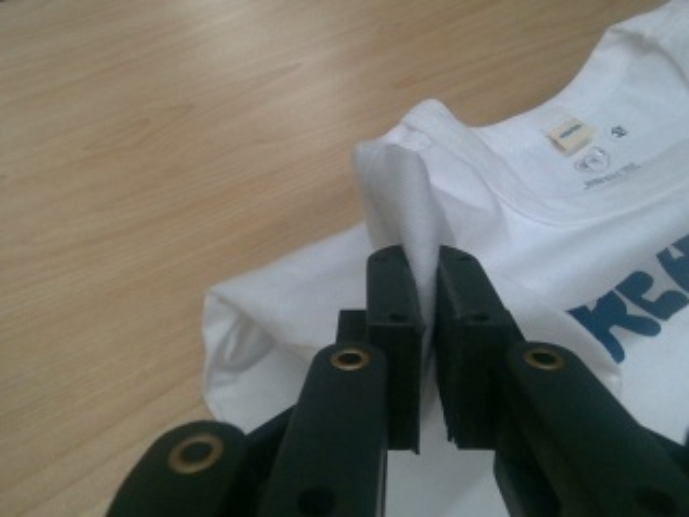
Next: depth of the spot at [222, 123] minus depth of the spot at [287, 397].
0.091m

What depth would a depth sensor at the camera report for the spot at [474, 421]?
0.078m

Say whether the spot at [11, 425] is located less than 0.07m from the camera that shot this. Yes or no?
no

Distance of the spot at [61, 291] from the lens?
0.198m

